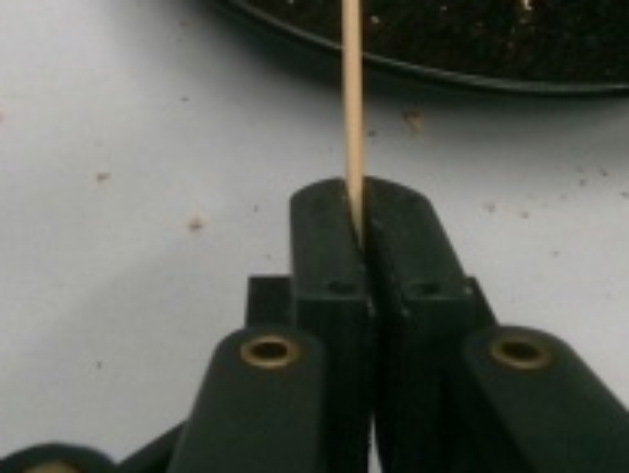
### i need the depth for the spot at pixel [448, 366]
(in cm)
Depth: 8 cm.

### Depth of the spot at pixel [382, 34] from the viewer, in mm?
153 mm.

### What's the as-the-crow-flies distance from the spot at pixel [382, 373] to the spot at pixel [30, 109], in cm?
Roughly 12 cm in a straight line.

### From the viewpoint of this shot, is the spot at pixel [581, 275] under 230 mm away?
yes

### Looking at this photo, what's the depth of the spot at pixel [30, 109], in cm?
About 16 cm.

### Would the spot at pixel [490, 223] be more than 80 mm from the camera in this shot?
yes

